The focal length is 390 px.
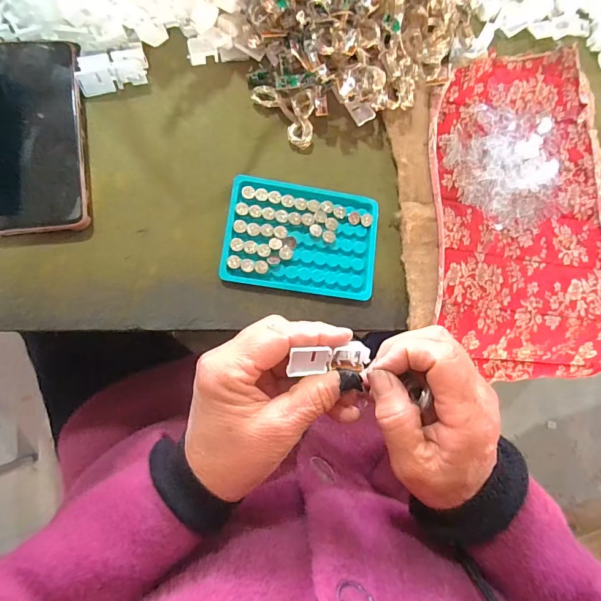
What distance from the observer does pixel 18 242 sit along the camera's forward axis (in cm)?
31.0

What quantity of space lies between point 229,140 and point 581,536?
3.649 feet

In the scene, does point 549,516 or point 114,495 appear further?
point 549,516

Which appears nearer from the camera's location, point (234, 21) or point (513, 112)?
point (234, 21)

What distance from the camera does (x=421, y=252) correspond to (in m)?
0.348

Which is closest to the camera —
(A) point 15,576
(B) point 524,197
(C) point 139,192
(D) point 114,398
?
(A) point 15,576

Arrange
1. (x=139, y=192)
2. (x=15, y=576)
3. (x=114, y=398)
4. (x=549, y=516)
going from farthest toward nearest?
1. (x=114, y=398)
2. (x=139, y=192)
3. (x=549, y=516)
4. (x=15, y=576)

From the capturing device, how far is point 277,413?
224 mm

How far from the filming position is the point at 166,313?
0.317 m

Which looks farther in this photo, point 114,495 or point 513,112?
point 513,112

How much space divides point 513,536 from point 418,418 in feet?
0.321

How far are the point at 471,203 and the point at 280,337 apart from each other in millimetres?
249

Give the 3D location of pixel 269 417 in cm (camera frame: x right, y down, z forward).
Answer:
(-1.8, 6.7, 22.1)

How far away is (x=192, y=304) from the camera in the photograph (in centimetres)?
32.1

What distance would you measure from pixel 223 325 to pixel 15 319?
0.514 ft

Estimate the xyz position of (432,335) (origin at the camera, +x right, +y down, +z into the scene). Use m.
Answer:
(0.084, 0.023, 0.246)

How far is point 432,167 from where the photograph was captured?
0.363 meters

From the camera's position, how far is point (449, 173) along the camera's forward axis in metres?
0.367

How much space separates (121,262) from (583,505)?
4.229 feet

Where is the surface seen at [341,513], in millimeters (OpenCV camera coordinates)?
(30, 156, 281)

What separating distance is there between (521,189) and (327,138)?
193mm

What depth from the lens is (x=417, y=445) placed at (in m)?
0.232

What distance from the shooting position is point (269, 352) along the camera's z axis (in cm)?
22.4
